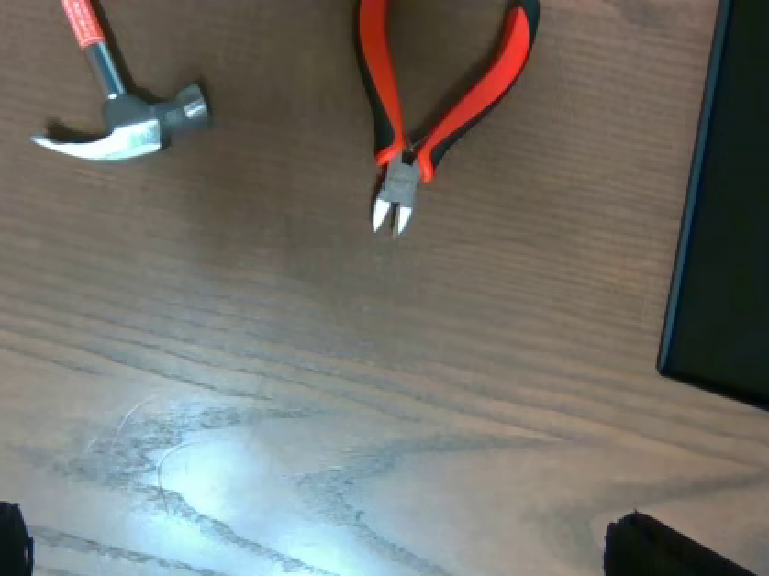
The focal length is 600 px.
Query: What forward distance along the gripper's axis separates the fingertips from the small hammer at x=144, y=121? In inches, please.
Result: 6.5 inches.
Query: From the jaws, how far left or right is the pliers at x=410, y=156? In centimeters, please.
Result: 3.5 centimeters to the right.
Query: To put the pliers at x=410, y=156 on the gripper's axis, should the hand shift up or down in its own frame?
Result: Up.
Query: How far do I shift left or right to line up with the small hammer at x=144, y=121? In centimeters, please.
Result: 6.7 centimeters to the left.
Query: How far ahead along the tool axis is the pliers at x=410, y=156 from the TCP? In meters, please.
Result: 0.173 meters.
